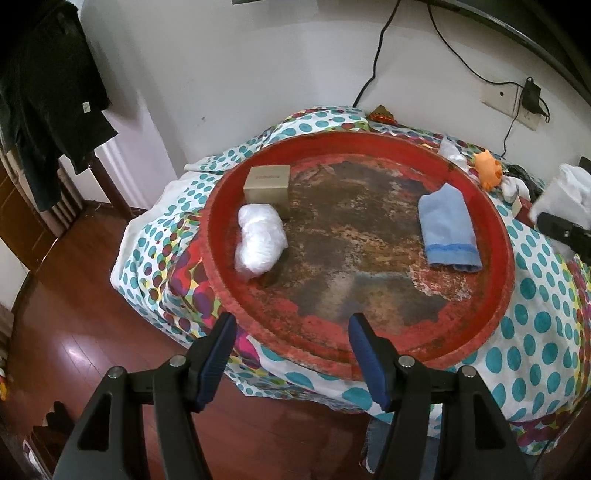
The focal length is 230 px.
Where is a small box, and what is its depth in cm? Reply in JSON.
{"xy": [267, 185], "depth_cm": 21.3}
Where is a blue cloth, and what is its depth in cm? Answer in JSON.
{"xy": [447, 229], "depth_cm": 18.2}
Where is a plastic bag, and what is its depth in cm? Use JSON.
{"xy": [260, 240], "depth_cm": 18.0}
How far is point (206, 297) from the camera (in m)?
0.20
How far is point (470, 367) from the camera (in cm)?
6.0
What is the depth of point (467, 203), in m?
0.23
